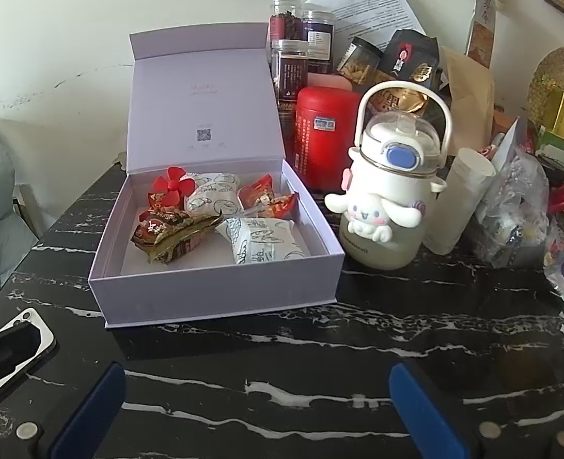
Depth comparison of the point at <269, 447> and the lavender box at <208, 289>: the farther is the lavender box at <208, 289>.
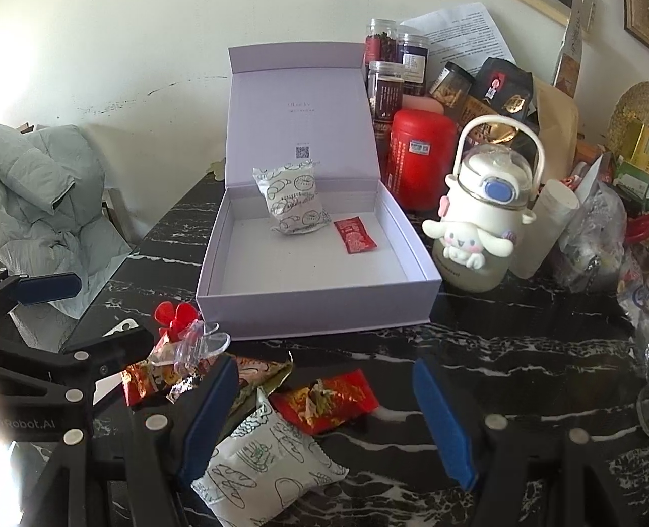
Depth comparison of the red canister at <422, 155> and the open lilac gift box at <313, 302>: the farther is the red canister.
